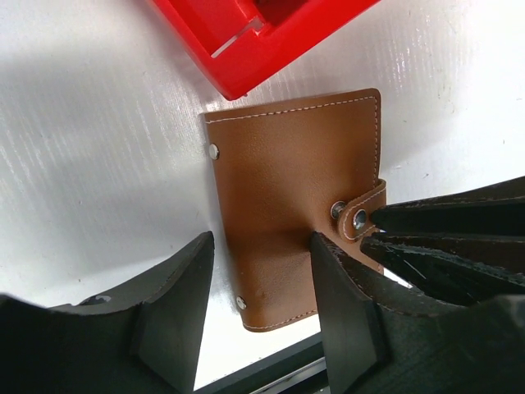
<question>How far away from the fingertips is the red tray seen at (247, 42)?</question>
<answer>0.085 m</answer>
